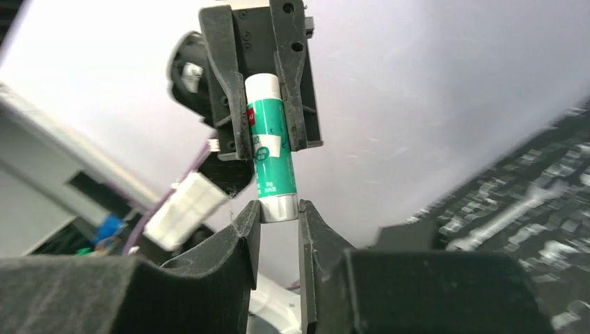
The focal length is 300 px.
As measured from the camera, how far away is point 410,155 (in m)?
0.73

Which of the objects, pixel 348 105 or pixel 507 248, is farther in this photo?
pixel 348 105

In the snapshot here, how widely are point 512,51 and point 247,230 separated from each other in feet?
2.43

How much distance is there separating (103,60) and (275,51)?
0.67 meters

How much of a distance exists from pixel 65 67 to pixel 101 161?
232 mm

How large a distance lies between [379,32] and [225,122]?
532 mm

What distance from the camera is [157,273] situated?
0.04 metres

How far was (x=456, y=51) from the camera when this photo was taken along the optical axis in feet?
2.04

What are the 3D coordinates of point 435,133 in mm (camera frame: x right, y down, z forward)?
(326, -84, 699)

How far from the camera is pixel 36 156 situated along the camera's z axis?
113.19 inches

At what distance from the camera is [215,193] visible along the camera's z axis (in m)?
0.36

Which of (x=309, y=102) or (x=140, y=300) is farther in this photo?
(x=309, y=102)

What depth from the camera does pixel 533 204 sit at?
52.8 cm

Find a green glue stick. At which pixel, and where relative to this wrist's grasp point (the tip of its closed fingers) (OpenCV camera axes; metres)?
[270,156], offset (-0.004, -0.024, -0.005)

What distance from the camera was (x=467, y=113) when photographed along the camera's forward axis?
675 millimetres

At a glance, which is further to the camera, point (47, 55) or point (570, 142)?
point (47, 55)

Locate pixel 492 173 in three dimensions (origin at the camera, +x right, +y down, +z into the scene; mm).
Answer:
(428, 8, 649)

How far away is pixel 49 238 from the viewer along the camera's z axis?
8.583 ft
